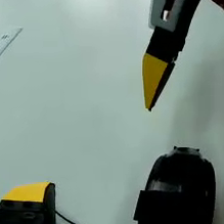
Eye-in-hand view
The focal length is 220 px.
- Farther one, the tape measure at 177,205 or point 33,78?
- Point 33,78.
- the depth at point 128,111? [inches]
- Approximately 10.0 in.
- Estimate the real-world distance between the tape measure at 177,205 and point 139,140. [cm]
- Approximately 12.3 cm.
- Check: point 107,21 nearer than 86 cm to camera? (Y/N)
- Y.
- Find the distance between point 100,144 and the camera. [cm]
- Approximately 23.7 cm.
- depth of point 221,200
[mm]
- Approximately 171 mm.
